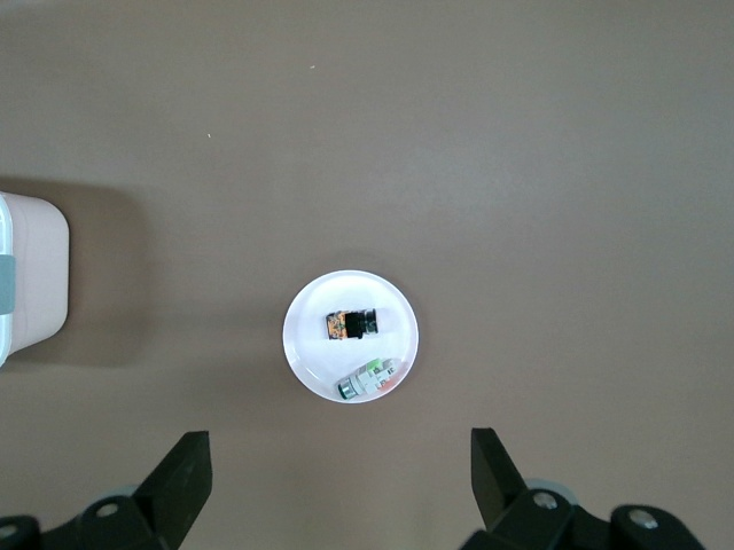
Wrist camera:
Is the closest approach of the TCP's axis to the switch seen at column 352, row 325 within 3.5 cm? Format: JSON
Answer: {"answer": false}
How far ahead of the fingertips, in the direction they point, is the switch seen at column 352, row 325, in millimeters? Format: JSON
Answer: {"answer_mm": 420}
